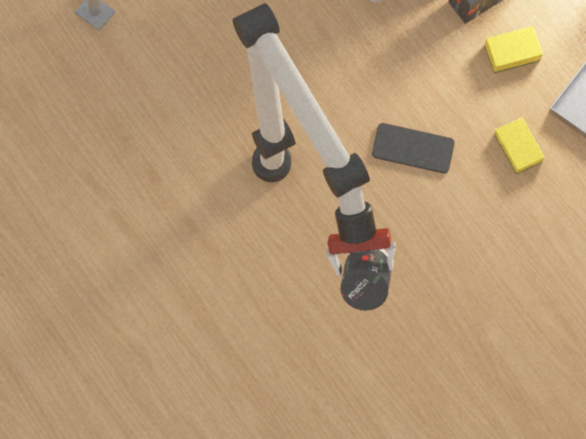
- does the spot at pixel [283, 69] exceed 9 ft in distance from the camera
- Yep
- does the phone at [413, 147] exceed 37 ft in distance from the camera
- Nope
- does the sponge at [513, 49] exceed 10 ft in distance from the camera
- Yep
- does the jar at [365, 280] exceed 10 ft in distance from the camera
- Yep
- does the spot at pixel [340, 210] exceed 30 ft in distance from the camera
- Nope
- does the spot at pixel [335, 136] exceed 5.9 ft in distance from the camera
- Yep
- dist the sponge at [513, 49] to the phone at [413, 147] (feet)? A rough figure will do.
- 1 ft
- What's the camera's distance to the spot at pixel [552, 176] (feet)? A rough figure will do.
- 15 ft
